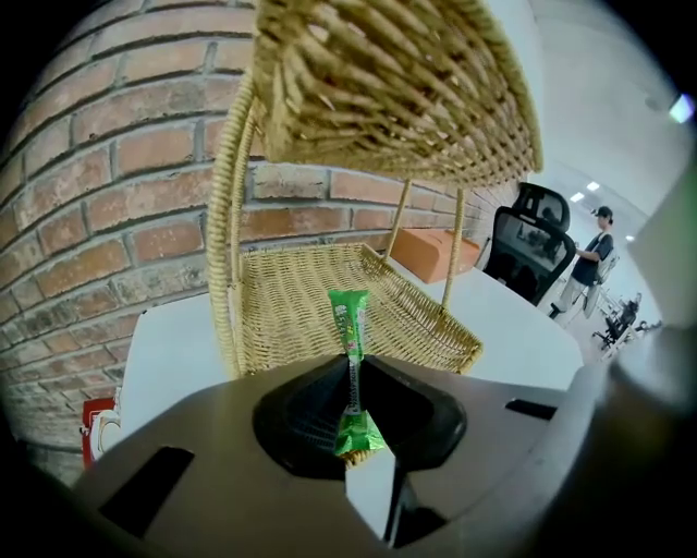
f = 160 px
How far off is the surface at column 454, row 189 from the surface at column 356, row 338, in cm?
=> Estimated: 63.1 cm.
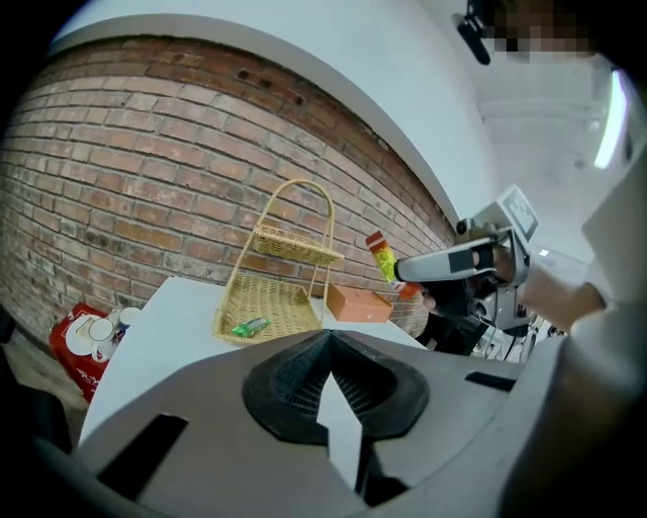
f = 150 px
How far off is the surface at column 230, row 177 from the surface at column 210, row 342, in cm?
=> Estimated: 39.4 cm.
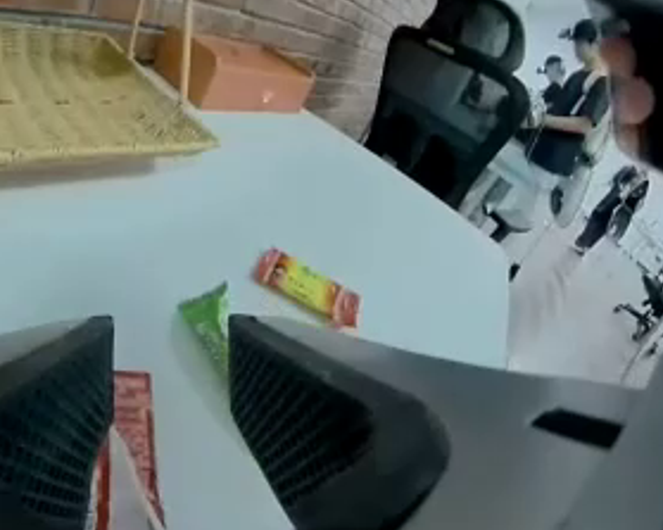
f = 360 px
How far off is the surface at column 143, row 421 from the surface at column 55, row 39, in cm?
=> Estimated: 39.8 cm.
